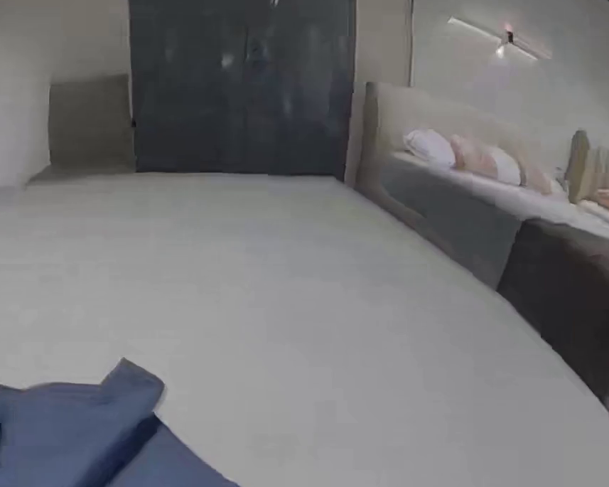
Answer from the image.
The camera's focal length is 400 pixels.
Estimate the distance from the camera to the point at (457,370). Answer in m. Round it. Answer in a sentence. The camera depth at the point at (457,370) is 0.4 meters.
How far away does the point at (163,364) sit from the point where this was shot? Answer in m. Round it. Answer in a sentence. The camera depth at the point at (163,364) is 0.3 meters.
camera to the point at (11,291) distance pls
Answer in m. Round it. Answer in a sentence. Seen from the camera, the point at (11,291) lies at a depth of 0.4 meters.
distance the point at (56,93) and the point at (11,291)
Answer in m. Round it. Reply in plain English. Straight-line distance, the point at (56,93) to the point at (11,291): 1.6 meters.
